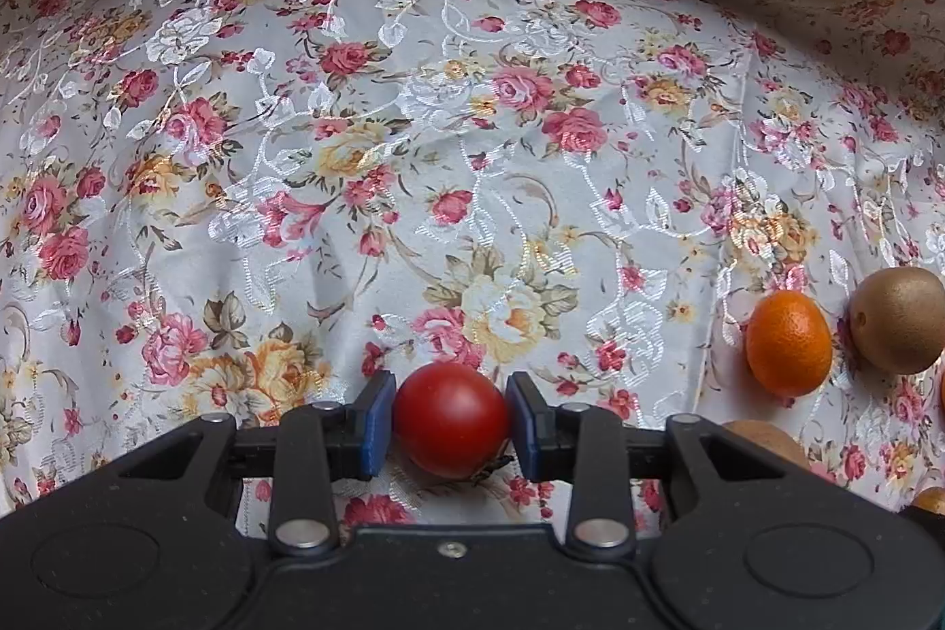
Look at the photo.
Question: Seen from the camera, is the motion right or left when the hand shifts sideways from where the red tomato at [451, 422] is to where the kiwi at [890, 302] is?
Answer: Right.

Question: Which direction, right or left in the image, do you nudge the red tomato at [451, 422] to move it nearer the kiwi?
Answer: Right.

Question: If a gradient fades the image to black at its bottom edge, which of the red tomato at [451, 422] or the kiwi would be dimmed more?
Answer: The red tomato.

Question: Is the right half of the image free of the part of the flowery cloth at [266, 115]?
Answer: Yes.

